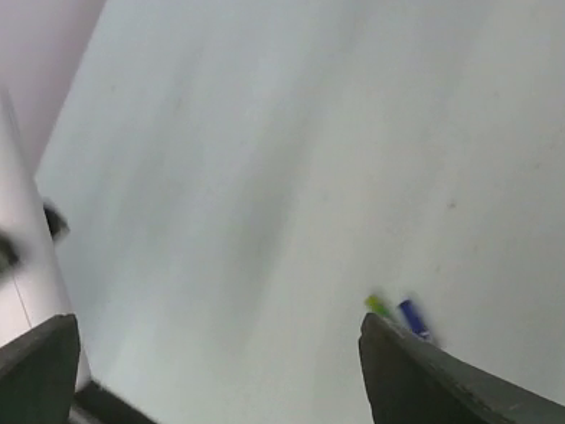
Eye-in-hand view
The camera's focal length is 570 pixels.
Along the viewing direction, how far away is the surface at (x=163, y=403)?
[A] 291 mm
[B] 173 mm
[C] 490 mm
C

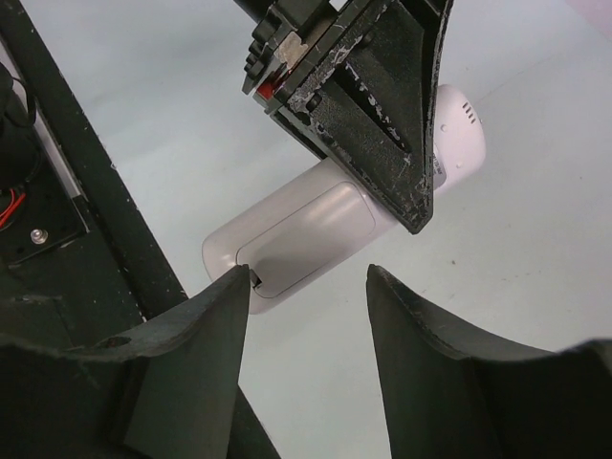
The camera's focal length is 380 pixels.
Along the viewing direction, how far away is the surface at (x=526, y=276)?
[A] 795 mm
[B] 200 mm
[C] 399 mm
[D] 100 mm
C

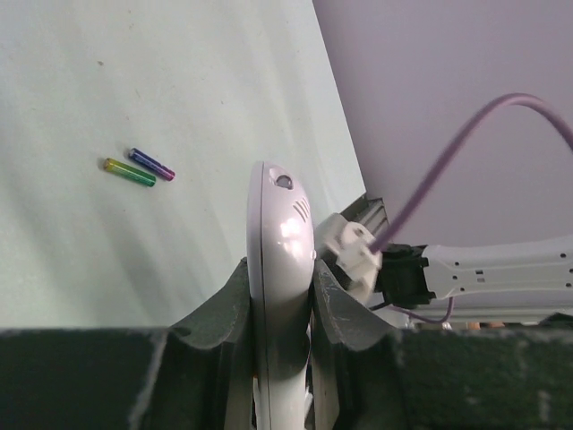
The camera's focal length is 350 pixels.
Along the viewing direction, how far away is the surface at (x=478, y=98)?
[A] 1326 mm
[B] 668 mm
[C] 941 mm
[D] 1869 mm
B

